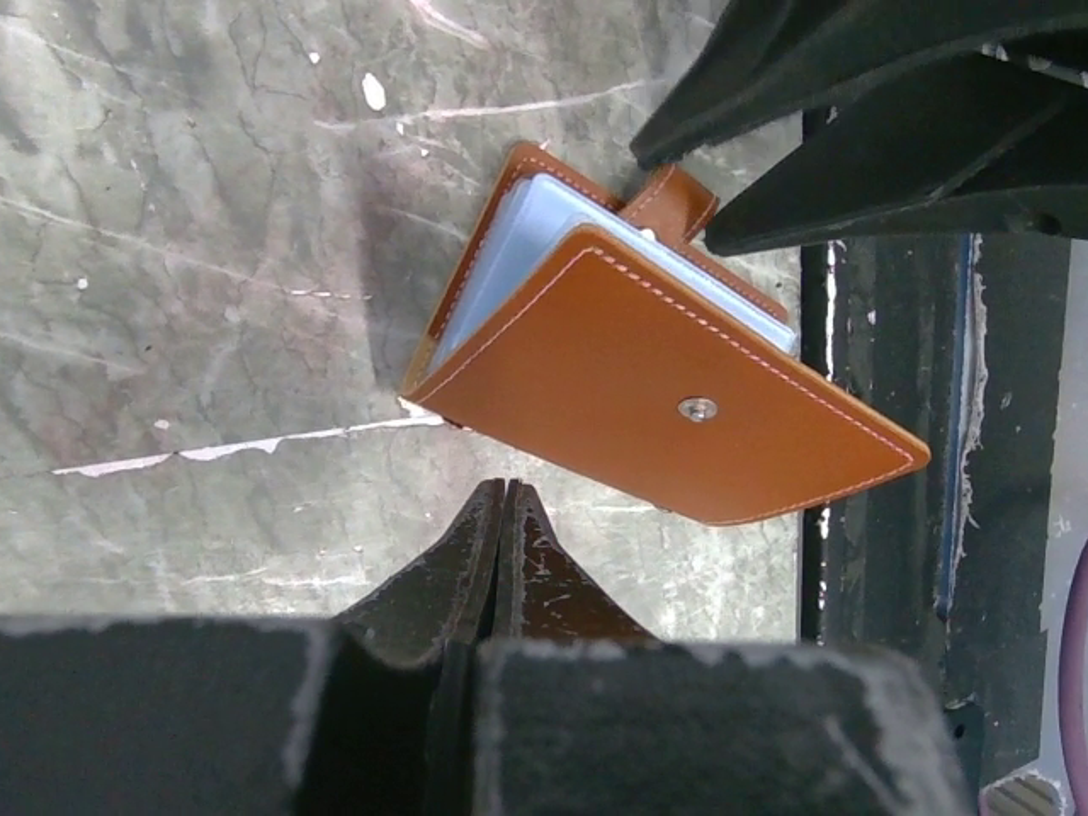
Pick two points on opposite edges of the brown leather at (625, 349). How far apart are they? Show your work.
Physical size ≈ 12.1 cm
Edge pixels: (459, 266), (887, 480)
Size in the image = √((887 - 459)² + (480 - 266)²) = 479 px
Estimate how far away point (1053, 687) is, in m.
0.328
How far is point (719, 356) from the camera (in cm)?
15.1
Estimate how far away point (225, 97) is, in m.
0.170
